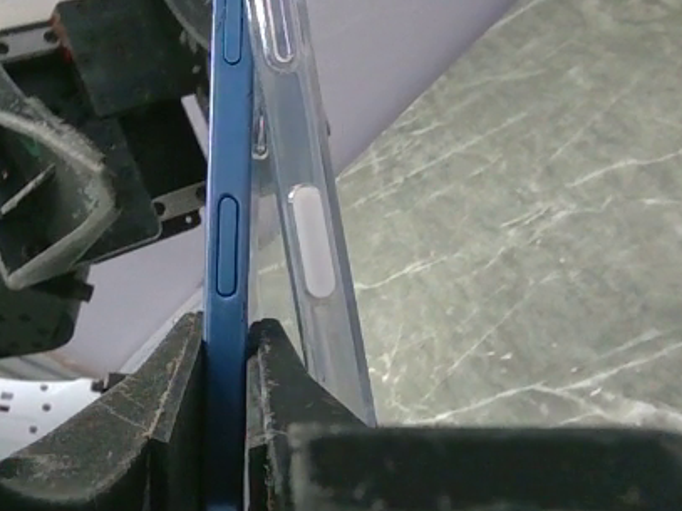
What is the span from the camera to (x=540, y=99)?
58.1cm

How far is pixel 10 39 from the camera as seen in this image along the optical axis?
0.26 m

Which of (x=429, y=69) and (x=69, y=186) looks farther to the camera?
(x=429, y=69)

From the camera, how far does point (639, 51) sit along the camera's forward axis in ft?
1.74

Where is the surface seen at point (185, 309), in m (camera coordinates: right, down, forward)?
(-0.187, 0.063, 0.853)

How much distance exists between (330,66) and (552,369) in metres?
0.37

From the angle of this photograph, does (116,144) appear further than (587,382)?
No

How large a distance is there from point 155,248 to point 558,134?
45.8 cm

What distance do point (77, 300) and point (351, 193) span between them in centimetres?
37.9

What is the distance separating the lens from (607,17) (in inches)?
22.48

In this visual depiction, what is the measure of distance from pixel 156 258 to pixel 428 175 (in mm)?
342

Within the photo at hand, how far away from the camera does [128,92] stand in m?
0.27

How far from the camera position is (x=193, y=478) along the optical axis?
0.12 meters

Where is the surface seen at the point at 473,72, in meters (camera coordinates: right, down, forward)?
(0.116, -0.164, 0.662)

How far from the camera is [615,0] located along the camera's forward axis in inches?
22.57

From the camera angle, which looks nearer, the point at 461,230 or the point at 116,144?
the point at 116,144

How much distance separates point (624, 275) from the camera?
1.483 ft
